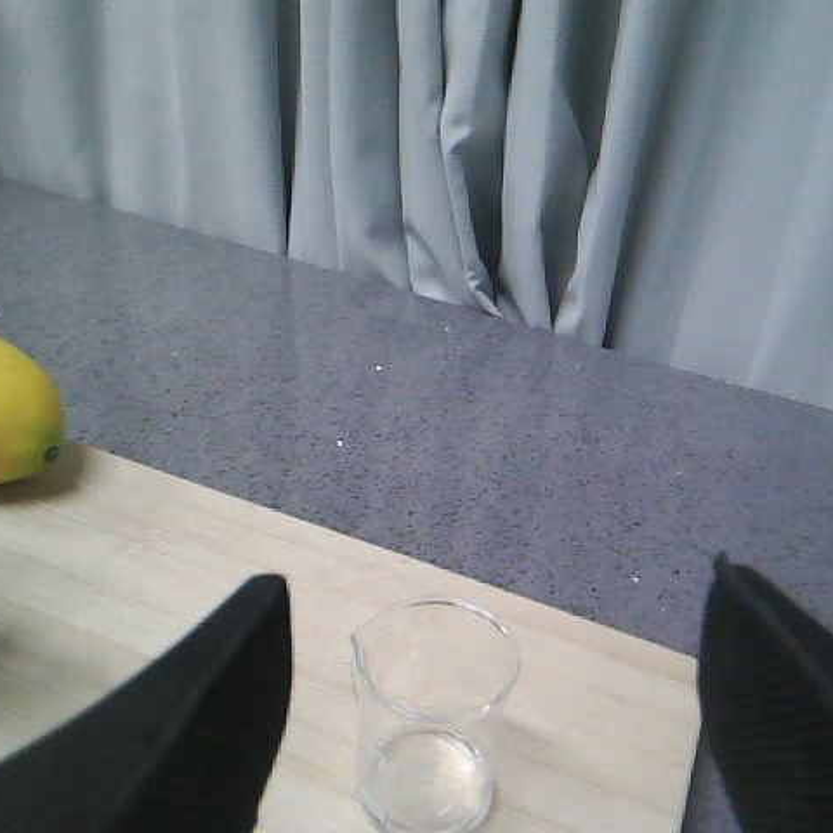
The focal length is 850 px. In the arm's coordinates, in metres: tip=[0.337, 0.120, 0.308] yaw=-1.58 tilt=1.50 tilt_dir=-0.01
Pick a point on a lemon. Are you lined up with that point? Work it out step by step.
Lemon: at (4, 398)
Spot straight below the gripper: below the image
Error right in the image ≈ -0.204 m
Error up in the image ≈ 0.240 m
Image right, in the arm's axes = (cos(yaw), sin(yaw)) = (cos(-1.58), sin(-1.58)) = (-0.009, -1.000)
Image up, in the arm's axes = (-sin(yaw), cos(yaw)) = (1.000, -0.009)
Move = error right × image right + error up × image up = -0.204 × (-0.009, -1.000) + 0.240 × (1.000, -0.009) = (0.242, 0.202) m
Goal = tip + move = (0.337, 0.120) + (0.242, 0.202) = (0.579, 0.322) m
Distance to move = √(0.242² + 0.202²) = 0.315 m
Lined up (within 0.02 m)? 0.315 ≥ 0.02, so no
